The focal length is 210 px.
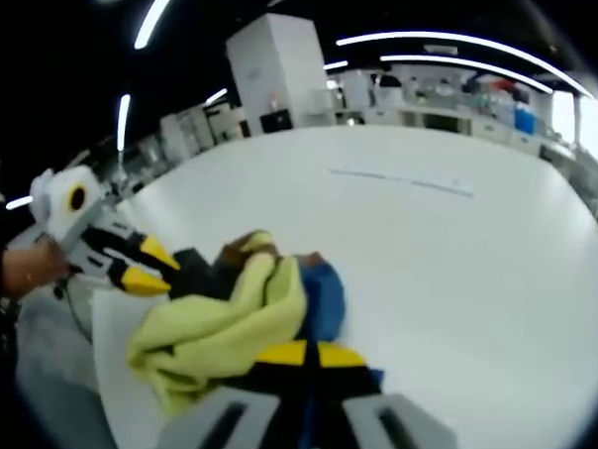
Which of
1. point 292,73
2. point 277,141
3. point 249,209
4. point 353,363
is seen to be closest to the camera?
point 353,363

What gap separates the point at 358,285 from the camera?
178mm

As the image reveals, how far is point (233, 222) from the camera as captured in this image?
1.130 ft

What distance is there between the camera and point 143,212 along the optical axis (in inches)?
24.88

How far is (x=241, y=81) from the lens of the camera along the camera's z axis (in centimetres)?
259.6

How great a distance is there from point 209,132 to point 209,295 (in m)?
6.537

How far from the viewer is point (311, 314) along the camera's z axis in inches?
4.82

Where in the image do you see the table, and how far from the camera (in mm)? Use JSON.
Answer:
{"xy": [457, 285], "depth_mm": 145}

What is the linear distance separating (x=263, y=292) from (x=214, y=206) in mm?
359

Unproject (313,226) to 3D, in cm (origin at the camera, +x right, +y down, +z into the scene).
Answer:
(1.9, 0.3, 27.6)

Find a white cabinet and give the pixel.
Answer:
[274, 62]

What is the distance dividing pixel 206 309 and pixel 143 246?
125 millimetres

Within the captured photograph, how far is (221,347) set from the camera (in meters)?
0.088

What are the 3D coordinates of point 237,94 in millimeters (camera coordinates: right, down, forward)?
(-1008, -2127, 2797)

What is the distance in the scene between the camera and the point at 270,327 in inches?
3.99

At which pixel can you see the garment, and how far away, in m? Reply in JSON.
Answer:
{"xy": [230, 320], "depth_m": 0.101}

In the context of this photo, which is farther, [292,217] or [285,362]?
[292,217]

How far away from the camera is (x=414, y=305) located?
0.478 feet

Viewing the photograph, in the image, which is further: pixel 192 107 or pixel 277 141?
pixel 192 107

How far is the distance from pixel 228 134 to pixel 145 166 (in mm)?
2494
